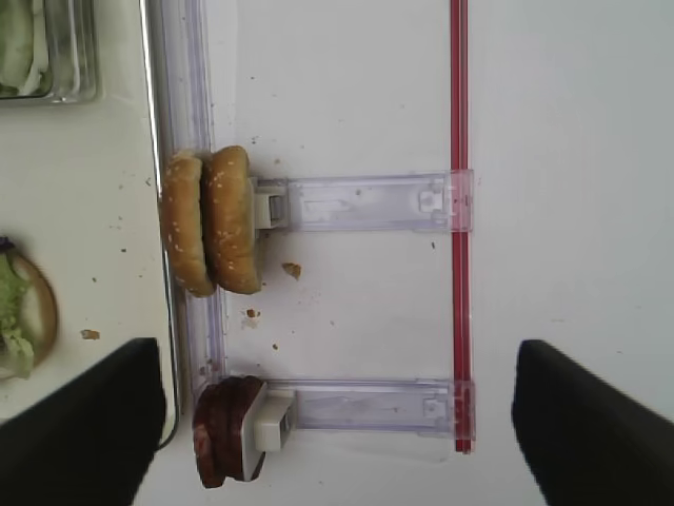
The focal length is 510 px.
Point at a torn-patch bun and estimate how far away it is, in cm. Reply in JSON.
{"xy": [181, 185], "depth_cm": 24.8}
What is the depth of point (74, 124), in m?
0.34
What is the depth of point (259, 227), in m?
0.29
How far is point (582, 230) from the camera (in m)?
0.31
